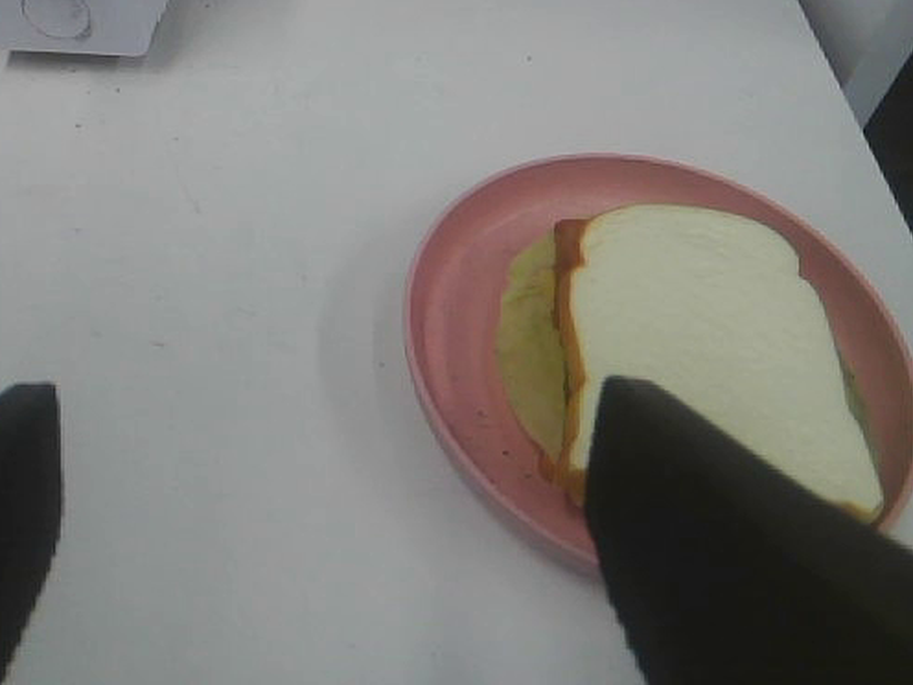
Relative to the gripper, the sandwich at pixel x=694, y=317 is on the right.
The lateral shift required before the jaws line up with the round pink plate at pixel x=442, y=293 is 5.8 cm right.
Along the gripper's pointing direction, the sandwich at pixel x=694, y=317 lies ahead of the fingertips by 21.6 cm.
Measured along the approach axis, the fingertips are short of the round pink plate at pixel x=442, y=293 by 26.7 cm.
